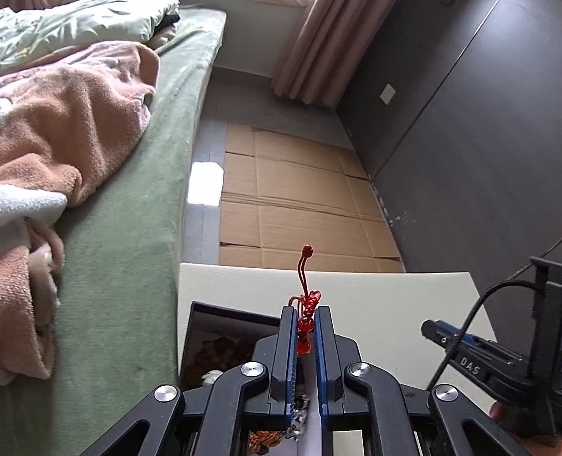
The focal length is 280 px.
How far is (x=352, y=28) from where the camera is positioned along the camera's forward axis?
117.5cm

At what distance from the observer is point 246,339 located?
0.671ft

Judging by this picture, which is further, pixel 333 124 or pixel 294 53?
pixel 333 124

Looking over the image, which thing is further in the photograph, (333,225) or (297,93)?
(297,93)

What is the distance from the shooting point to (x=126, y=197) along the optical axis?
279 mm

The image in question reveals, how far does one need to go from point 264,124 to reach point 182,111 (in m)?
0.929

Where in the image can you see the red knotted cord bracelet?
[305,326]

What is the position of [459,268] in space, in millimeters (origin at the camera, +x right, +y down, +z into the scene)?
(557, 123, 747)

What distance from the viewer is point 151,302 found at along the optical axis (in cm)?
22.3

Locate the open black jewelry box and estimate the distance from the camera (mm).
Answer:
(229, 322), 193 mm

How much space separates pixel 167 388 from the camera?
2.54 inches

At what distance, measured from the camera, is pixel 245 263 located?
0.797 m

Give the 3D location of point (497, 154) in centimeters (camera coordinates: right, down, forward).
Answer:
(63.6, -23.1, 63.3)

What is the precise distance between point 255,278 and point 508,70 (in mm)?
959

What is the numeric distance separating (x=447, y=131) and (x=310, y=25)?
0.841m

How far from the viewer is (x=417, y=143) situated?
3.221 feet

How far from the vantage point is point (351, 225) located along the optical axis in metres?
1.040

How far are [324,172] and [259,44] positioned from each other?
0.840m

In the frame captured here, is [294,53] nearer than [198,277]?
No
